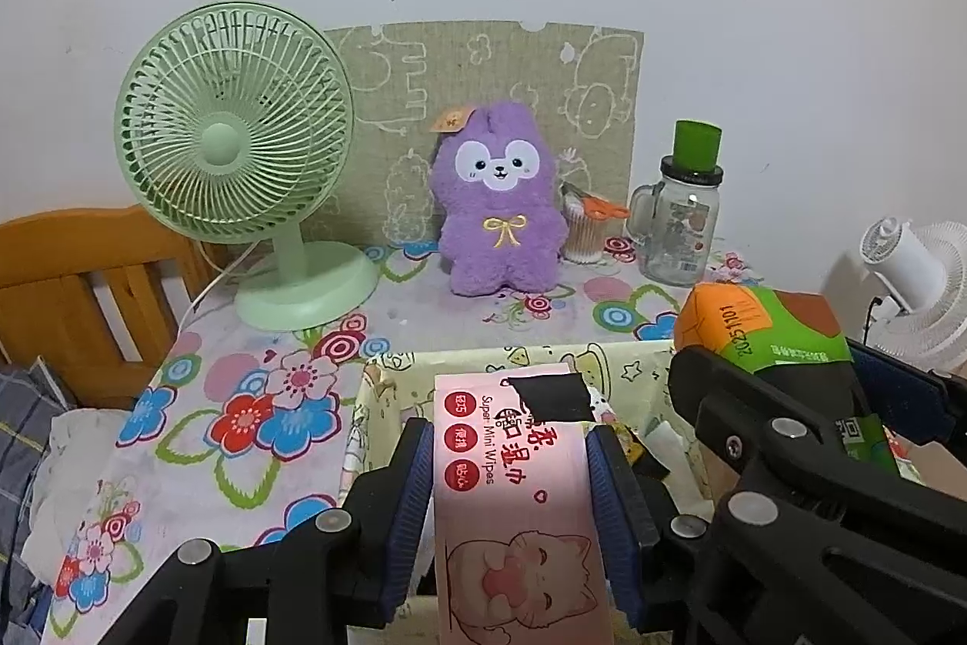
A gripper closing on the purple plush rabbit needs an opening of about 0.117 m.
The depth of the purple plush rabbit is 0.483 m.
Seen from the camera, the green desk fan lies at a depth of 0.292 m.
